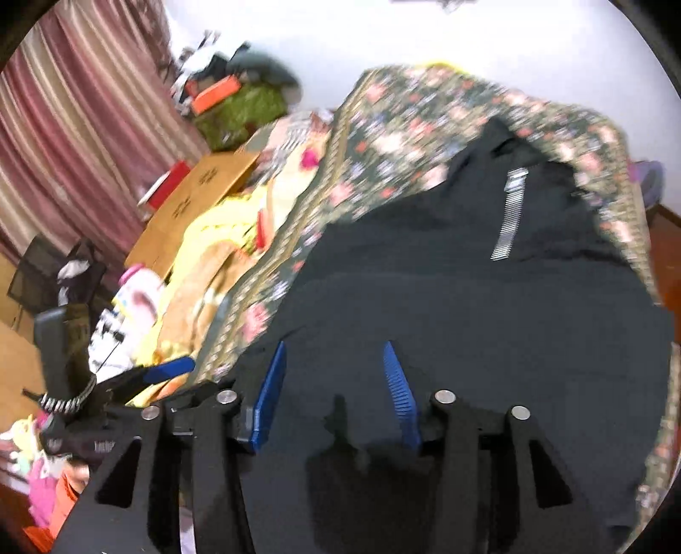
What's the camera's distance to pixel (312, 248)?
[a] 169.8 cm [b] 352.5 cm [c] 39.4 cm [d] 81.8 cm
[c] 39.4 cm
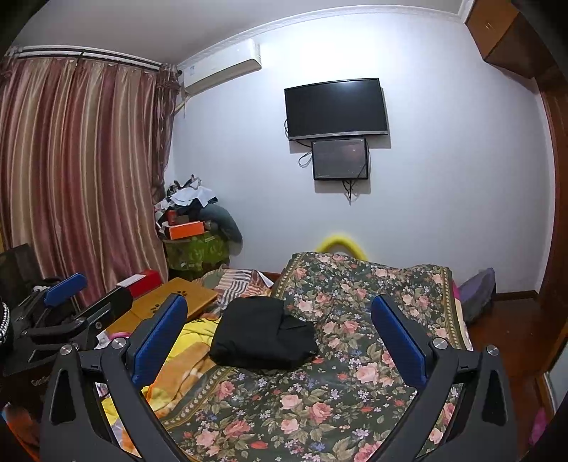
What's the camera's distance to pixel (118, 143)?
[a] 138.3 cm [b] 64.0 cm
[a] 138.3 cm
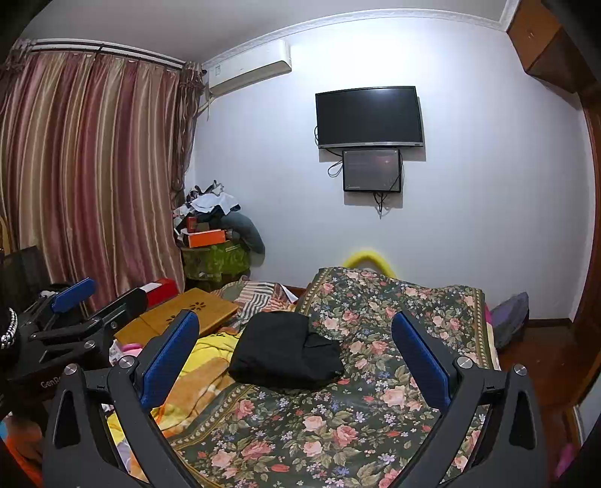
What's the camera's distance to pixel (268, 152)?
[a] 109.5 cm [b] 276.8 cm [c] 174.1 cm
[c] 174.1 cm
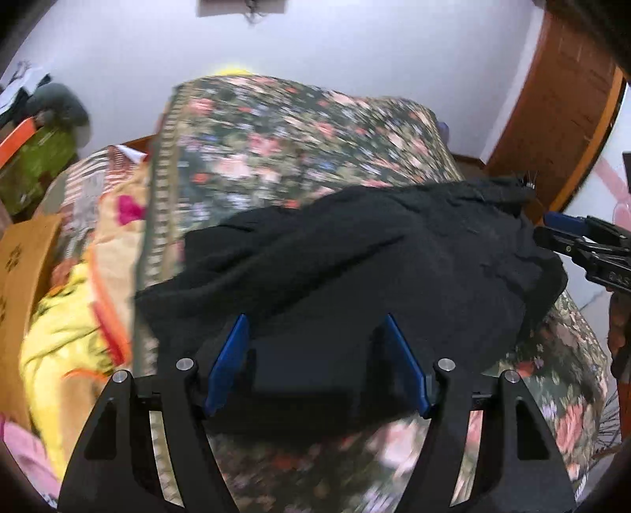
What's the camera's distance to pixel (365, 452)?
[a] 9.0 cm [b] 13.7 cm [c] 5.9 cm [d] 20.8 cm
[b] 13.7 cm
